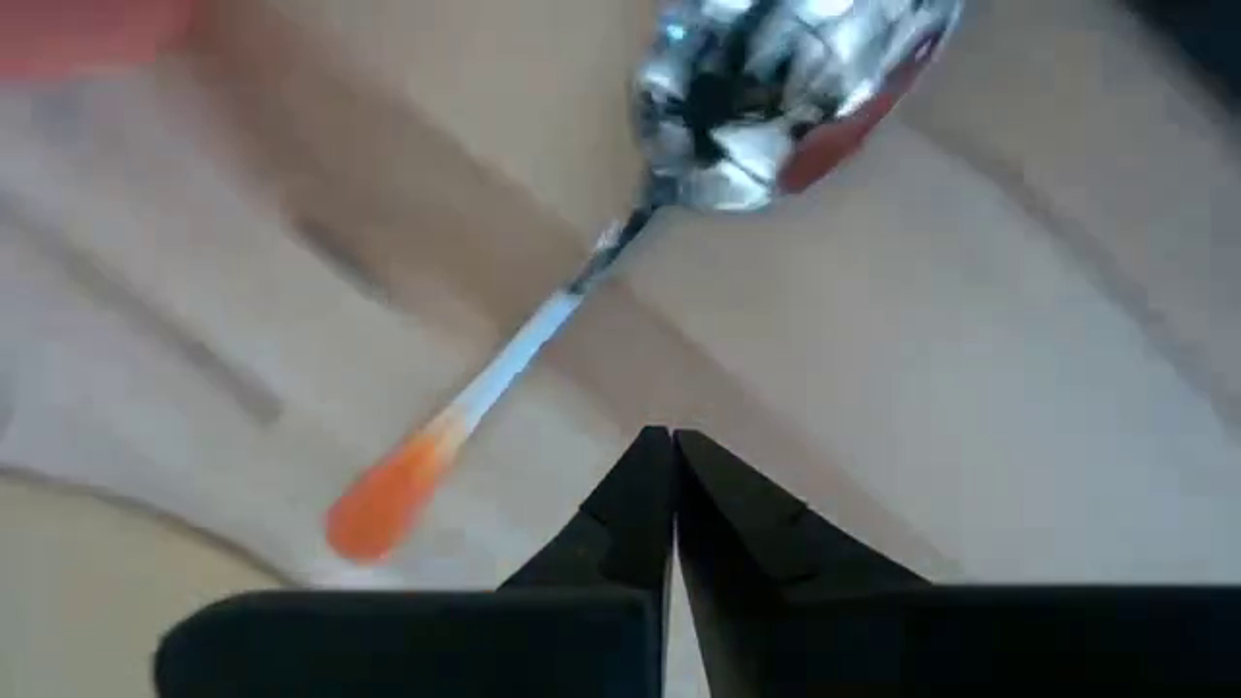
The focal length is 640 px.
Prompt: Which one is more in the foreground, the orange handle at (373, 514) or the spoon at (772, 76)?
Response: the spoon

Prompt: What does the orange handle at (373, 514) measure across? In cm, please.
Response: about 1.9 centimetres

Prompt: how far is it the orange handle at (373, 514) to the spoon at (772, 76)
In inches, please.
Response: about 6.1 inches

